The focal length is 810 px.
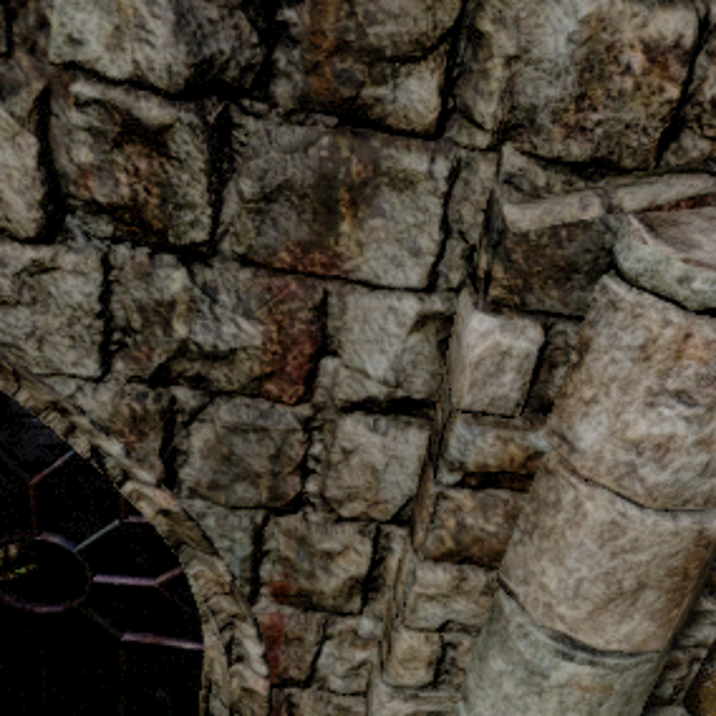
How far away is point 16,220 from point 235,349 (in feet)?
2.40

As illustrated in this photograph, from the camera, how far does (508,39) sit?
7.33 ft

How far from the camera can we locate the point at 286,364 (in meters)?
2.67

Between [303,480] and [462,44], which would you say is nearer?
[462,44]

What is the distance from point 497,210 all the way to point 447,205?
0.19 meters

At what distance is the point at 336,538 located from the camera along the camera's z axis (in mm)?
3029

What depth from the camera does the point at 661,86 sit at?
7.56 ft

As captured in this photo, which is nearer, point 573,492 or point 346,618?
point 573,492

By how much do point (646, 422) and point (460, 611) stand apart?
3.61 ft

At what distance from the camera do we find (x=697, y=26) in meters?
2.23

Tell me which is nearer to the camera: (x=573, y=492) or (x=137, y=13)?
(x=137, y=13)

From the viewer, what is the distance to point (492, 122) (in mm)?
2335

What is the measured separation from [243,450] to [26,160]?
3.69ft

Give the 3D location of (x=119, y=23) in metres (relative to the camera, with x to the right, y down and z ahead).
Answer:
(-0.61, -0.86, 2.19)

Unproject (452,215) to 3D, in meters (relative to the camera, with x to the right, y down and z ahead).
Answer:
(0.29, -0.42, 2.46)

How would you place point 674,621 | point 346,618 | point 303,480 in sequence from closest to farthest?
1. point 674,621
2. point 303,480
3. point 346,618

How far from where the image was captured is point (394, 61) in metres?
2.25

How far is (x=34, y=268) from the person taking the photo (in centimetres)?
249

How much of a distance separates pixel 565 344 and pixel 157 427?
1.38 metres

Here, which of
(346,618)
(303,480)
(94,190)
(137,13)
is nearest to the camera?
(137,13)

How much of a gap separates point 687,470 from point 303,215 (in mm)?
1352

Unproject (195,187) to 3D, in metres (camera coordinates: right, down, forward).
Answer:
(-0.46, -0.48, 2.39)

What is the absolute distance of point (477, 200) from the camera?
2440mm
